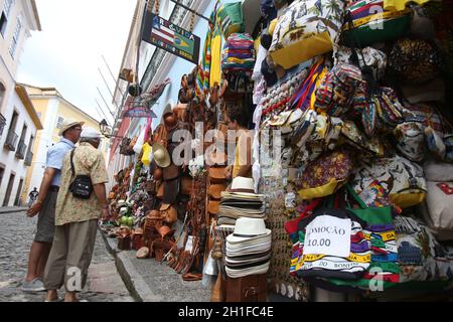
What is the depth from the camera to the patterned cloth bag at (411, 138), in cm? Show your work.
Opposite edges: (411, 120), (411, 160)
Physical span parallel to the image plane: about 23.6 cm
Span in pixels = 160 - 120 = 40 px
Focal length: about 310 px
Depth = focal length * physical span / span in pixels = 310 * 23.6 / 40 = 182.9 cm
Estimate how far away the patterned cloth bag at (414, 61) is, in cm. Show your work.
Opposite edges: (387, 61), (440, 61)
Physical span parallel to the image plane: about 32.7 cm
Span in pixels = 440 - 387 = 53 px
Depth = focal length * physical span / span in pixels = 310 * 32.7 / 53 = 191.3 cm
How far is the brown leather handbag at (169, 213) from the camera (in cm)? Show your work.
Opposite edges: (168, 203), (168, 223)
Physical span parallel to the image plane: about 26.9 cm
Span in pixels = 223 - 203 = 20 px
Depth = focal length * physical span / span in pixels = 310 * 26.9 / 20 = 416.9 cm
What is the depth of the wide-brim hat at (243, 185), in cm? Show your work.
Opposite edges: (230, 184), (254, 185)
Physical span parallel to the image plane: about 18.5 cm
Span in pixels = sqrt((254 - 230)^2 + (185 - 184)^2) = 24 px
Depth = focal length * physical span / span in pixels = 310 * 18.5 / 24 = 239.0 cm
